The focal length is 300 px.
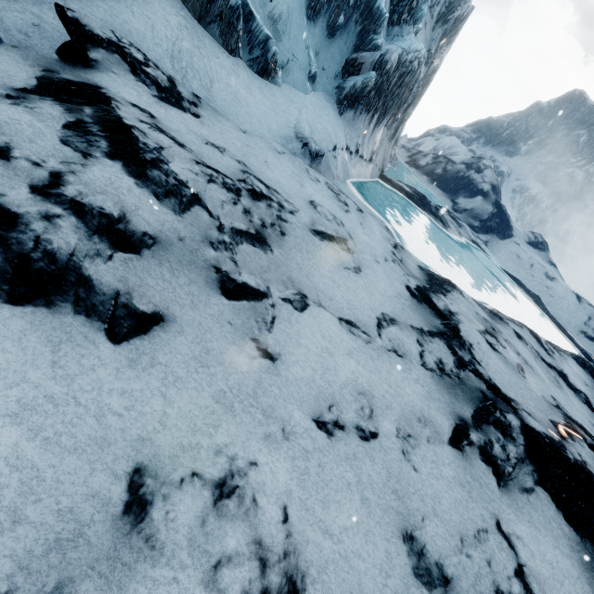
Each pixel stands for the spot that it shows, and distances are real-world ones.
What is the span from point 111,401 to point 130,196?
8.42 ft

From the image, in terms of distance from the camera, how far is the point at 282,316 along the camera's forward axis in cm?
430

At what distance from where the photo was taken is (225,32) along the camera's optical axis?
867cm

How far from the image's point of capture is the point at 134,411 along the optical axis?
260 centimetres

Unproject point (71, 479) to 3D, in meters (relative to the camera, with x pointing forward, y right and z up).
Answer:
(2.11, -1.60, -1.29)

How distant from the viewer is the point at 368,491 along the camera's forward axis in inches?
134

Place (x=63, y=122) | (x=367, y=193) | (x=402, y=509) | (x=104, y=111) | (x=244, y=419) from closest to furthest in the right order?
(x=244, y=419), (x=402, y=509), (x=63, y=122), (x=104, y=111), (x=367, y=193)

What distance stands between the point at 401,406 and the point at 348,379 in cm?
107

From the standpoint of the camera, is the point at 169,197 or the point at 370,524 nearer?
the point at 370,524

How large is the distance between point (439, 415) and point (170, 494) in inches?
171

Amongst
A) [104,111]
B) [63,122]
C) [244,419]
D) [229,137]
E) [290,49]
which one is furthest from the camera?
[290,49]

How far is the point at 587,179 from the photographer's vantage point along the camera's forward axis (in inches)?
2525

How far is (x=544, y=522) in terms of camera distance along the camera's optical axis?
14.7 ft

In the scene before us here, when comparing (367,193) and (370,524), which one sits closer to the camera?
(370,524)

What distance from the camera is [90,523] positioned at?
200cm

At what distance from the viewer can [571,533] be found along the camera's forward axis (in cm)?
458

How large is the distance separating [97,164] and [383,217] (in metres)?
12.4

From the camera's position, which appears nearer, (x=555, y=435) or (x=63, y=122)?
(x=63, y=122)

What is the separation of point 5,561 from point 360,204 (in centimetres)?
1234

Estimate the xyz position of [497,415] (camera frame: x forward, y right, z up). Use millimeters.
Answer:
(5598, 3787, -2230)

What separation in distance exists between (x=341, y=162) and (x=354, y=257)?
25.0 feet

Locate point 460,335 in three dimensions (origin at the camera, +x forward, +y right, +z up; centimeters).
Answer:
(732, 404, -95)

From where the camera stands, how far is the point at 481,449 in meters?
4.86
